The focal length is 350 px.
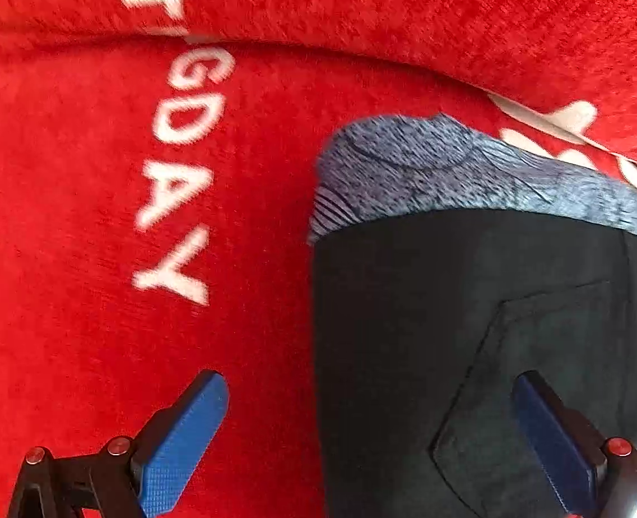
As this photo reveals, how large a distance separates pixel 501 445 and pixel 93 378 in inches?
7.05

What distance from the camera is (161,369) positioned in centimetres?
14.1

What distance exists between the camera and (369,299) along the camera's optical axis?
0.368 feet

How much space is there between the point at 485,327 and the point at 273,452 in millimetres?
113

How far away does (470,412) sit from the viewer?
10.2 centimetres

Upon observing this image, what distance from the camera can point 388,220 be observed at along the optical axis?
0.111 meters

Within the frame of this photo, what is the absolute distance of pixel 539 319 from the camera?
0.114 m

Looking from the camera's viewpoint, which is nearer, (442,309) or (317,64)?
(442,309)

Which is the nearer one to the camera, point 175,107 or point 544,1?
point 544,1

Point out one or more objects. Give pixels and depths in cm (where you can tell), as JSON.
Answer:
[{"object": "pants", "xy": [468, 338], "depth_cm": 10.5}, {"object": "red sofa seat", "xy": [58, 238]}]

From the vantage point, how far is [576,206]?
12.0cm

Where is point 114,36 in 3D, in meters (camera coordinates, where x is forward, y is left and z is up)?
(0.141, 0.121, 0.125)

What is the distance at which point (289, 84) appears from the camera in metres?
0.174

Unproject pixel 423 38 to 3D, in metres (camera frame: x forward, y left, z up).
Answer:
(0.139, -0.047, 0.109)

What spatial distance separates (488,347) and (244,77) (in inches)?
6.93

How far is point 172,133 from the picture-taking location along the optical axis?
0.513ft

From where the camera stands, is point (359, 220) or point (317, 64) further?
point (317, 64)

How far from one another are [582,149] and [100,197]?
36.5cm
